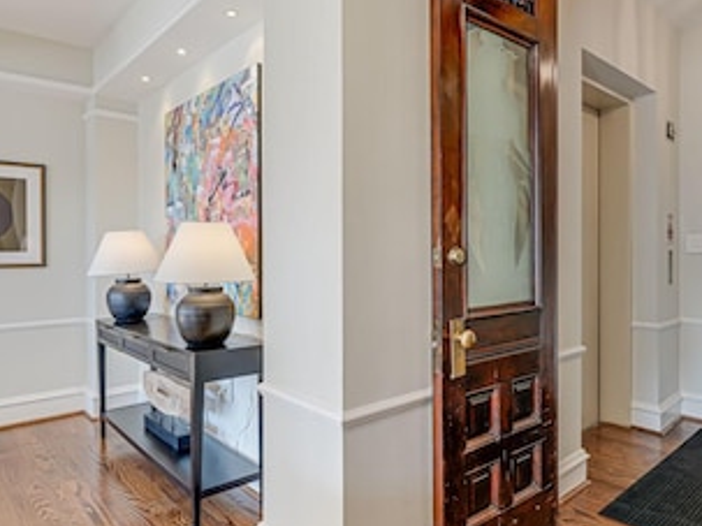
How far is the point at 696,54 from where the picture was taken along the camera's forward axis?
3437 millimetres

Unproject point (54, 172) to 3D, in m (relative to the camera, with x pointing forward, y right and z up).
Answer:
(4.20, -2.11, 0.67)

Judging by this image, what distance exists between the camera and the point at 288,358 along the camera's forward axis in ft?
6.29

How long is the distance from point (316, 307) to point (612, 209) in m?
2.59

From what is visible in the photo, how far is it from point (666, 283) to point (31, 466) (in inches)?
157

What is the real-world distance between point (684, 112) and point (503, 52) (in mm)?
2302

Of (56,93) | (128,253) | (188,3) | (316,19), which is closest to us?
(316,19)

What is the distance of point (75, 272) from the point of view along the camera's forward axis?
4304 mm

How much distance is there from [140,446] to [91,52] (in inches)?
113

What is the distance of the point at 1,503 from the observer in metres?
2.82

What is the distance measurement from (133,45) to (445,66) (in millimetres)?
2427

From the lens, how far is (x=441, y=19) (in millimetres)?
1718

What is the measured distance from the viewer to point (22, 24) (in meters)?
3.77

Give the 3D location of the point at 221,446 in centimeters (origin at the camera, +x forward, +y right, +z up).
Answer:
(318, -70, -102)

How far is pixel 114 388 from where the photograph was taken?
165 inches

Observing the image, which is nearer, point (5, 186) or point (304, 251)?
point (304, 251)

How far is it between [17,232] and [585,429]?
4097 mm

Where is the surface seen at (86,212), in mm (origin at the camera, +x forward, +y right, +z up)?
(4299, -1926, 389)

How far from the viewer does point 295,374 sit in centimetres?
189

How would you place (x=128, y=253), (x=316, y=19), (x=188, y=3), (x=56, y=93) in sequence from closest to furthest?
(x=316, y=19) → (x=188, y=3) → (x=128, y=253) → (x=56, y=93)

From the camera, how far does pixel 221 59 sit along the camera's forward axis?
329 centimetres

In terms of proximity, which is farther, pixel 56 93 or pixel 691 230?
pixel 56 93
